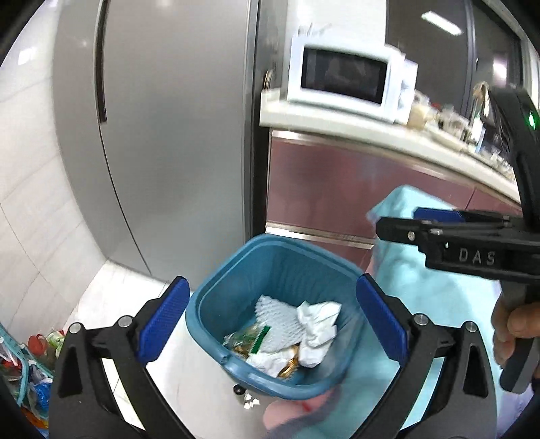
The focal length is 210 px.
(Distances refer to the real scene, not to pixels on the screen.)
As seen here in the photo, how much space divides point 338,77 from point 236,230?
579 millimetres

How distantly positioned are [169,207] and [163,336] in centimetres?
57.8

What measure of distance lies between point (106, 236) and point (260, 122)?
2.835 feet

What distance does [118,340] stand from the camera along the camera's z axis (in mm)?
50

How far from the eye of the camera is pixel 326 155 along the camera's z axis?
1.650 ft

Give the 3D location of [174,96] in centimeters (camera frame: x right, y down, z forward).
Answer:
(-22.3, -28.2, 38.1)

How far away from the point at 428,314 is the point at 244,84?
19.06 inches

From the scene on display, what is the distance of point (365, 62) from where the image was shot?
0.46m

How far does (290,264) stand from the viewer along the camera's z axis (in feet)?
0.96

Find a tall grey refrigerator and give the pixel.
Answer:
[162,134]

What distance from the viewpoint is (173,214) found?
59.5cm

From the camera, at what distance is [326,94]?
1.860 feet

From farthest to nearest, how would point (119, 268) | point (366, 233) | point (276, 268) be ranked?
point (119, 268) > point (366, 233) > point (276, 268)

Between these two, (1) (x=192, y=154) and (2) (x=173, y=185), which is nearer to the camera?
(1) (x=192, y=154)

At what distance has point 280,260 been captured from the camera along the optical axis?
11.78 inches

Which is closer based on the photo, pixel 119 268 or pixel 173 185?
pixel 173 185

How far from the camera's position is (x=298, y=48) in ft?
1.63

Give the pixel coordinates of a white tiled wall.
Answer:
(30, 188)

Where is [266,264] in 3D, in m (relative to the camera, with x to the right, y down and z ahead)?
(-0.009, 0.067, 0.305)

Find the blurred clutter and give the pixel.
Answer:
(449, 122)

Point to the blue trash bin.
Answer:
(270, 314)
